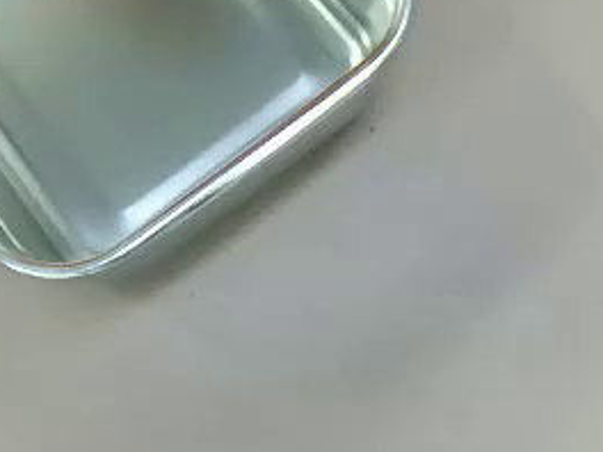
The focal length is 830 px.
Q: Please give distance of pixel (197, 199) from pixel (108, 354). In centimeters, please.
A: approximately 6.7 cm
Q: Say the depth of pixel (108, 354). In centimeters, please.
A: approximately 23.6 cm
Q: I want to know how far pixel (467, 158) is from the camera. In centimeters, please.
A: approximately 24.6 cm
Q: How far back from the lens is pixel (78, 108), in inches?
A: approximately 9.8 in
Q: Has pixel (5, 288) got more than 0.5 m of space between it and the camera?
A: nope
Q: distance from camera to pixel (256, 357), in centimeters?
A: approximately 23.5 cm
